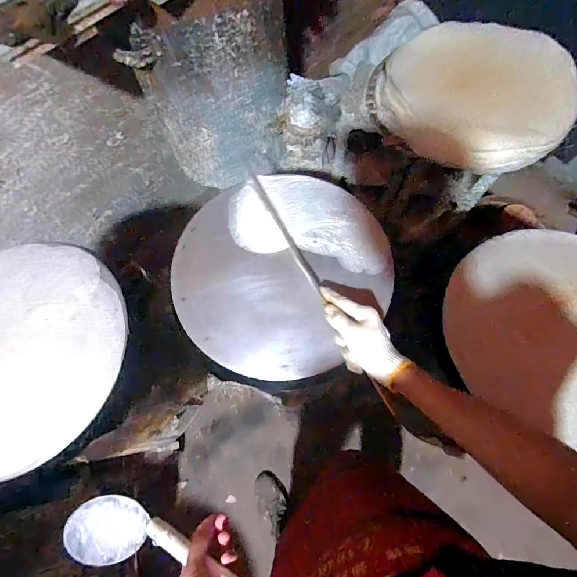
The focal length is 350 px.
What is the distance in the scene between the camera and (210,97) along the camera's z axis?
0.768 meters

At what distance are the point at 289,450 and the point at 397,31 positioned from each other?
1563 millimetres

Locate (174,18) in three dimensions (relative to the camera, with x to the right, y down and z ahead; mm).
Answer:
(-204, -482, 624)

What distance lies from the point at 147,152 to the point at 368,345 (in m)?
1.037

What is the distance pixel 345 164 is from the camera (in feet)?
3.079

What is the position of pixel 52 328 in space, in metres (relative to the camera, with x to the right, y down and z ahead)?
(-0.376, 0.063, 0.557)

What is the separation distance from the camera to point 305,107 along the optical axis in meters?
0.869

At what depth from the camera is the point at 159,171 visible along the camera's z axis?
123.1 centimetres

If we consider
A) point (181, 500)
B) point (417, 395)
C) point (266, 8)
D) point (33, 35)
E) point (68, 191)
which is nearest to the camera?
point (417, 395)

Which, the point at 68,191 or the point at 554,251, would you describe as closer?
the point at 554,251

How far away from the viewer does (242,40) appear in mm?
693

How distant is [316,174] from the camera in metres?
0.995

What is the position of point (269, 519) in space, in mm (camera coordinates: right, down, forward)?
(-61, 729, 1102)

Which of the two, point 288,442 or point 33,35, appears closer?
point 33,35

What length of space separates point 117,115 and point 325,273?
0.850 metres

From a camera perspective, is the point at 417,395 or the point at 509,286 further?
the point at 509,286

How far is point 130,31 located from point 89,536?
84.0 centimetres

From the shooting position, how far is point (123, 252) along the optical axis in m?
1.297

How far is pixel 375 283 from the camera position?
1.875 feet

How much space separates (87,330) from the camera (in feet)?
1.830

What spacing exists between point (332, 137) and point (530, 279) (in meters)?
0.566

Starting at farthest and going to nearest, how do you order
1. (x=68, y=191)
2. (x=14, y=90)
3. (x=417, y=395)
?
1. (x=68, y=191)
2. (x=14, y=90)
3. (x=417, y=395)

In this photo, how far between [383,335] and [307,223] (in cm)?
25.2
